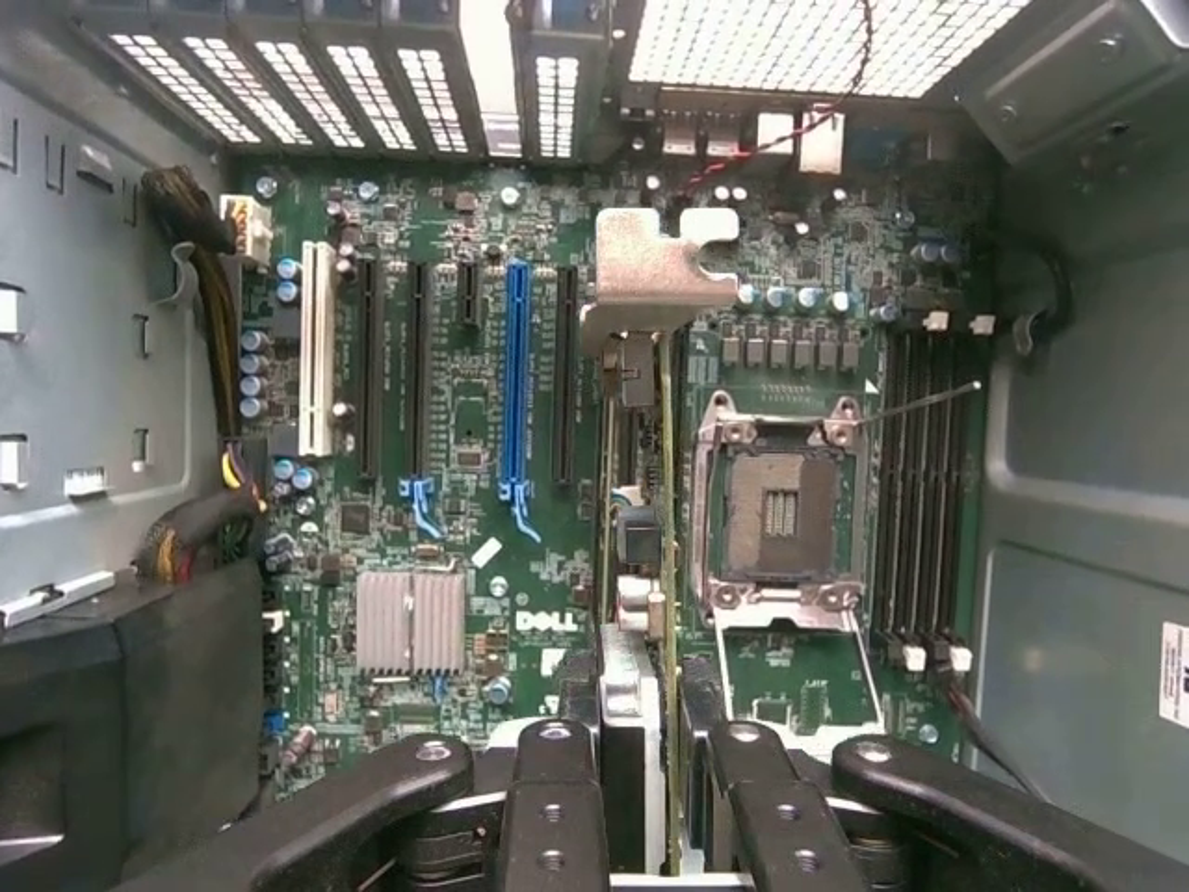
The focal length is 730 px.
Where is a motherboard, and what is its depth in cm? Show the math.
Position in the image: (465, 484)
Endpoints: (272, 474), (978, 474)
Size in pixels = 978 - 272 = 706 px
Real size ~ 30.4 cm
Distance from the camera = focal length * real size / size in pixels = 730 * 30.4 / 706 = 31.4 cm
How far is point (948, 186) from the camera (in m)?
0.316
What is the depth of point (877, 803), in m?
0.094
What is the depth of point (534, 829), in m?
0.079
